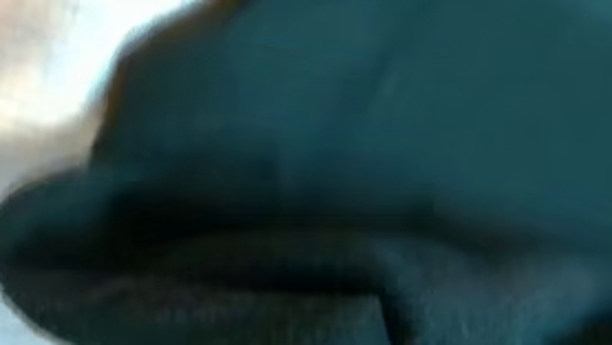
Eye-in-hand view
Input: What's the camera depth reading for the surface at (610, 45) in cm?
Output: 21.5 cm or so.
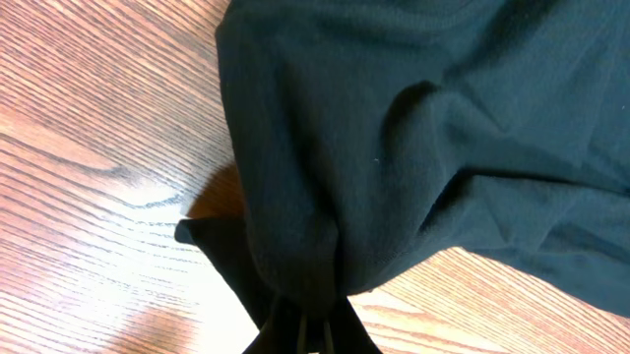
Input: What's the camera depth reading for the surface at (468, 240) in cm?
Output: 23.5 cm or so.
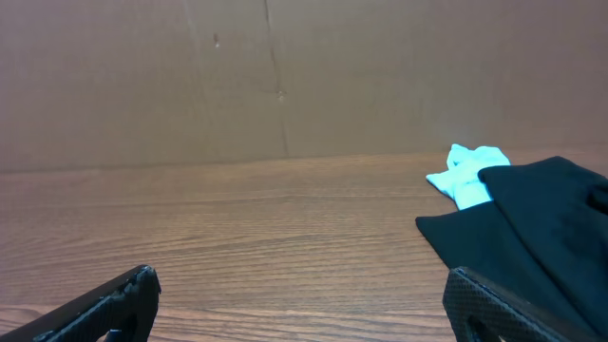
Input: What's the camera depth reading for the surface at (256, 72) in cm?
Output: 57.3 cm or so.
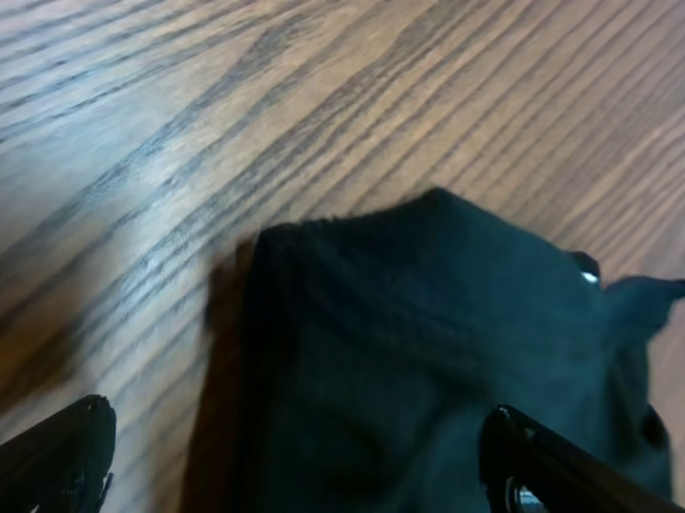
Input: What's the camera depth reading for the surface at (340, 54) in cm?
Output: 14.4 cm or so.
